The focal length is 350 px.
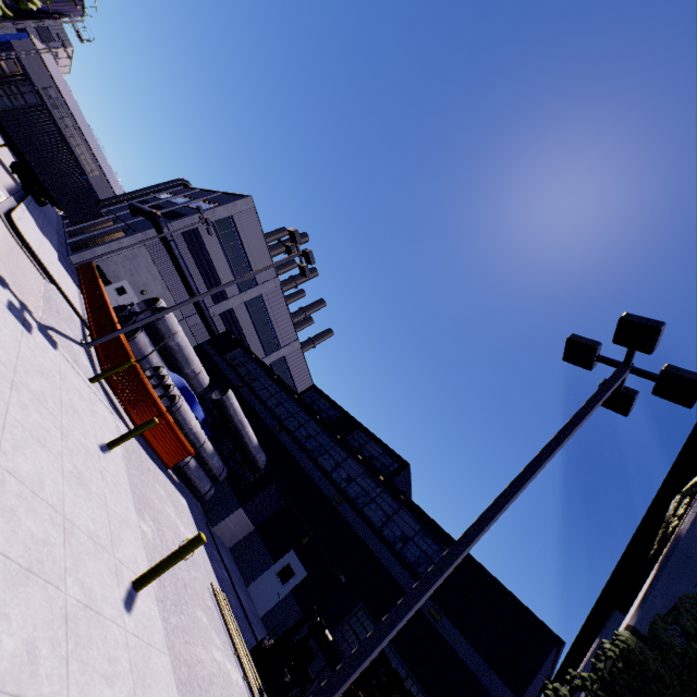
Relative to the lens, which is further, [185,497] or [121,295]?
[121,295]

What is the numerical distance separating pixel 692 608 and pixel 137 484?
11404mm

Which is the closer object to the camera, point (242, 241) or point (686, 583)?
point (686, 583)

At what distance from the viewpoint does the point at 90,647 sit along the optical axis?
393 centimetres

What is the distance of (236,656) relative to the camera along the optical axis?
29.6 ft

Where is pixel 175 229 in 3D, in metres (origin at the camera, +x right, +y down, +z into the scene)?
(-13.65, -9.43, 27.56)

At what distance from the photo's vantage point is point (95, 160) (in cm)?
5969

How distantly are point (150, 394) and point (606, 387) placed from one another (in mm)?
14351

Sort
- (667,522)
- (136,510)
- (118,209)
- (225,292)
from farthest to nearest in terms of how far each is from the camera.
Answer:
(118,209), (225,292), (136,510), (667,522)

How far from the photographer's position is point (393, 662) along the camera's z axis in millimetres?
11531

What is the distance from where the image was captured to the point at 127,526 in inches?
272

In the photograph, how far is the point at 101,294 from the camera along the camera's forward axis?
19.4 m

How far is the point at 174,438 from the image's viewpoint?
14148mm

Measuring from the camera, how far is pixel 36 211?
22.1m

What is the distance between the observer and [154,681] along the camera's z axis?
471 cm

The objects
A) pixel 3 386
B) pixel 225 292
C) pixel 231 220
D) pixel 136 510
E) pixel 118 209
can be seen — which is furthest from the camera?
pixel 118 209

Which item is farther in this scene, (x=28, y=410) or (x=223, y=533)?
(x=223, y=533)

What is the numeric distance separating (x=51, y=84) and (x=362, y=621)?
79.6 m

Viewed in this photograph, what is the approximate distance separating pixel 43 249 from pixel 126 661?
1844 cm

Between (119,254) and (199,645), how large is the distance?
93.6 ft

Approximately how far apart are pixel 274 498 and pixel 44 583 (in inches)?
610

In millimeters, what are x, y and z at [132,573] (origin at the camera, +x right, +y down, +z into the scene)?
(-3673, 3821, 5922)

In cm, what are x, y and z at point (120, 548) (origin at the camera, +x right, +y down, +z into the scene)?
(-395, 346, 604)
